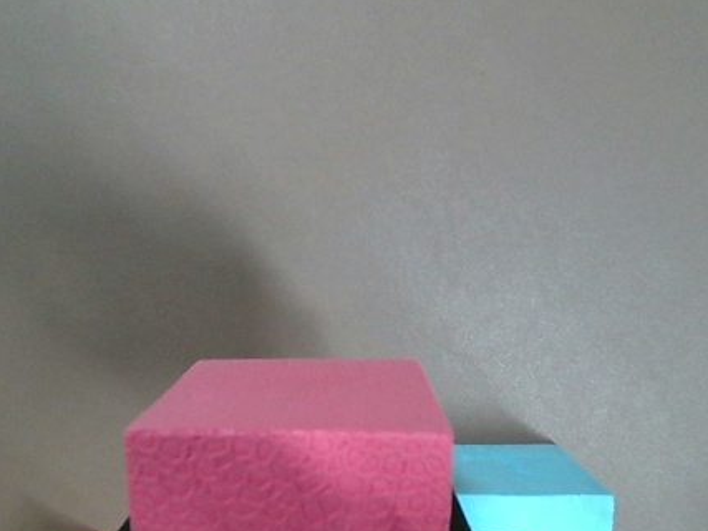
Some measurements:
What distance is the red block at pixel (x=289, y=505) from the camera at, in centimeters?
approximately 11.3 centimeters

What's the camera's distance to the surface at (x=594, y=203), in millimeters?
approximately 280 millimeters

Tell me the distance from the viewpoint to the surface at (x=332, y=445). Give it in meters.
approximately 0.112 meters

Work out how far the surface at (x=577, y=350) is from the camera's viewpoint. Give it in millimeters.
approximately 283 millimeters

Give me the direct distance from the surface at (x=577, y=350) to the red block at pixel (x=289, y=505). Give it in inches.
approximately 8.0 inches

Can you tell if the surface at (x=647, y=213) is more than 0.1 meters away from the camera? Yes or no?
yes

